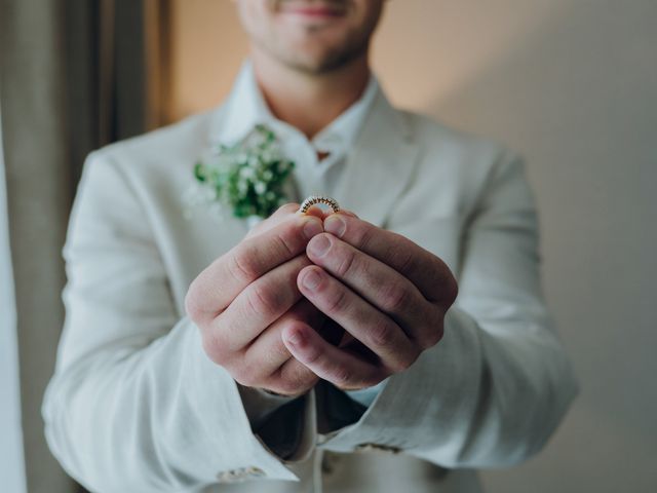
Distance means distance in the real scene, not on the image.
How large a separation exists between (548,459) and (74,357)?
1.39 metres

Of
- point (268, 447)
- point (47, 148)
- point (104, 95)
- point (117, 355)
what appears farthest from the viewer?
point (104, 95)

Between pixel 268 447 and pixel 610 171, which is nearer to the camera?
pixel 268 447

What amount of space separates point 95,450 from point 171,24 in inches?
56.7

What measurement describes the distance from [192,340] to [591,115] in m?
1.51

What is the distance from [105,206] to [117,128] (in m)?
0.78

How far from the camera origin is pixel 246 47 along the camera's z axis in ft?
7.16

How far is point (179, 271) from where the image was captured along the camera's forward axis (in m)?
1.18

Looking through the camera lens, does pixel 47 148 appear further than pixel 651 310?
No

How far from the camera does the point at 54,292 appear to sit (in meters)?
1.57

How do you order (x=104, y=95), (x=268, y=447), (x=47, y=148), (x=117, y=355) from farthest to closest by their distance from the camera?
(x=104, y=95) > (x=47, y=148) > (x=117, y=355) > (x=268, y=447)

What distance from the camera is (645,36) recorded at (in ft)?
6.77

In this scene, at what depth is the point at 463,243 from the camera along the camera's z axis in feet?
4.17

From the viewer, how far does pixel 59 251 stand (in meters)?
1.58

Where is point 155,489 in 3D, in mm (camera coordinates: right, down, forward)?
(-208, 292, 1028)

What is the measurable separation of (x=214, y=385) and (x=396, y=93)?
4.76 feet

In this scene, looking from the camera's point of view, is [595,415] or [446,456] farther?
[595,415]

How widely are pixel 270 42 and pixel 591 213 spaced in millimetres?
1121

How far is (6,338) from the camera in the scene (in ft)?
4.83

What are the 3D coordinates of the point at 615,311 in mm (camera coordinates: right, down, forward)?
(697, 158, 2076)

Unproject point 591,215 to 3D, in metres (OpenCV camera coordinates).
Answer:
(0.65, -0.08, 2.09)

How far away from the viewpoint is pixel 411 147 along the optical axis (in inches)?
52.6

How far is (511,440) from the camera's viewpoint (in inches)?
40.8
